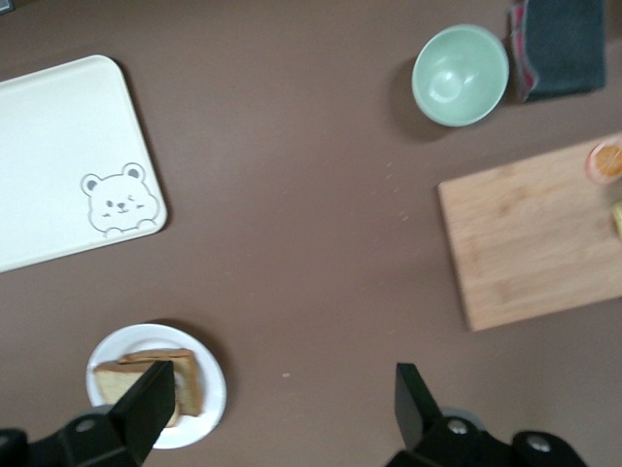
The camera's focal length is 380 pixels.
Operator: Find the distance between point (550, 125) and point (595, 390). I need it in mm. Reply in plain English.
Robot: Straight-line distance, point (550, 125) to point (595, 390): 435 mm.
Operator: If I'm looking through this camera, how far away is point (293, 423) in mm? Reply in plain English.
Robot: Point (293, 423) lies at roughly 648 mm from the camera.
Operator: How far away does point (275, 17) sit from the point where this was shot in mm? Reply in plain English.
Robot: Measured from the camera, point (275, 17) is 535 mm away.
